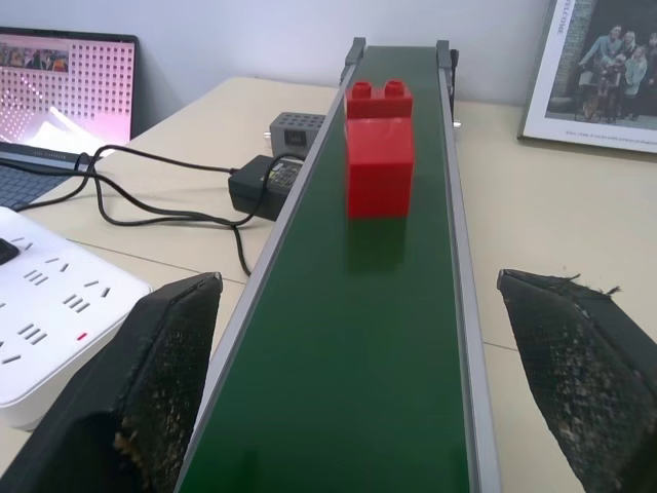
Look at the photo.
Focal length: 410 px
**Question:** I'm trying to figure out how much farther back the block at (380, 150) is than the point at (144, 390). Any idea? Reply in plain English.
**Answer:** The front-to-back separation from the point at (144, 390) back to the block at (380, 150) is 13.3 cm.

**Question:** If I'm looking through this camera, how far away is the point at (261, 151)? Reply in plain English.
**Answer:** From the lens, the point at (261, 151) is about 45.3 cm away.

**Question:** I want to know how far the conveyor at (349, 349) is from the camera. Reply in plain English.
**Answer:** Judging by eye, the conveyor at (349, 349) is 15.0 cm from the camera.

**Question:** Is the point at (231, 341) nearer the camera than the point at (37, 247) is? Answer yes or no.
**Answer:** Yes

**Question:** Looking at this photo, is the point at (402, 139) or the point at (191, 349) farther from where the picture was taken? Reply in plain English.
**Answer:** Of the point at (402, 139) and the point at (191, 349), the more remote from the camera is the point at (402, 139).

